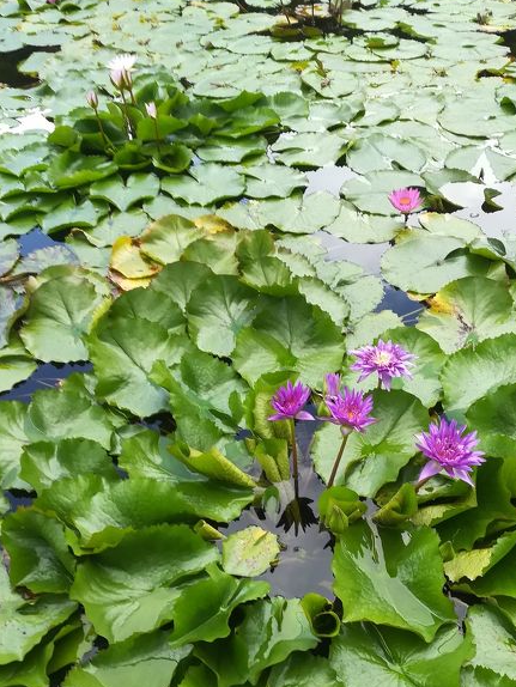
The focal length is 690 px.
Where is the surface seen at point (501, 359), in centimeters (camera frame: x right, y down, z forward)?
(61, 4, 169)

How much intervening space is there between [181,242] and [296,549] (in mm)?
1268

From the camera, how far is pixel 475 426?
155cm

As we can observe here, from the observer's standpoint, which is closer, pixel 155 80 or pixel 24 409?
pixel 24 409

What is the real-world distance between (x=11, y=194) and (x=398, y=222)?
151 centimetres

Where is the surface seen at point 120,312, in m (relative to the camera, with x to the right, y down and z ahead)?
(-0.38, -0.08, 1.95)

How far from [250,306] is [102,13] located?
3523 mm

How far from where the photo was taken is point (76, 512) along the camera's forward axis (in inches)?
57.4

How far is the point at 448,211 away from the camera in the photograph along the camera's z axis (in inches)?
103

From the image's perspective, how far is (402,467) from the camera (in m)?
1.54

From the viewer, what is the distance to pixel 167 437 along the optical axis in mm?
1700

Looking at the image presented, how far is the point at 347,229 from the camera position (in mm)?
2542

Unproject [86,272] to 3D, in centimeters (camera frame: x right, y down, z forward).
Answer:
(-56, -23, 233)

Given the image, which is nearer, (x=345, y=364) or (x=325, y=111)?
(x=345, y=364)

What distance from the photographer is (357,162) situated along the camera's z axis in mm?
2879

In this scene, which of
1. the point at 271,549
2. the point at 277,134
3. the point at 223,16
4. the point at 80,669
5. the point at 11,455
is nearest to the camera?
the point at 80,669

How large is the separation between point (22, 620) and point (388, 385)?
0.97 meters

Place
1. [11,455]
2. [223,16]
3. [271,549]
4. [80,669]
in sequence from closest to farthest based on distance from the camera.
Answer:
[80,669], [271,549], [11,455], [223,16]

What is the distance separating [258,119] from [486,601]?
2.47m

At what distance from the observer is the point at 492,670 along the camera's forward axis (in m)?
1.15

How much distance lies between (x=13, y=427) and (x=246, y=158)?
1.73m

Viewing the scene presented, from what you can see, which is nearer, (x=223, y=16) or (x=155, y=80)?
(x=155, y=80)

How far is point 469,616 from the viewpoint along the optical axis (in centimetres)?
130
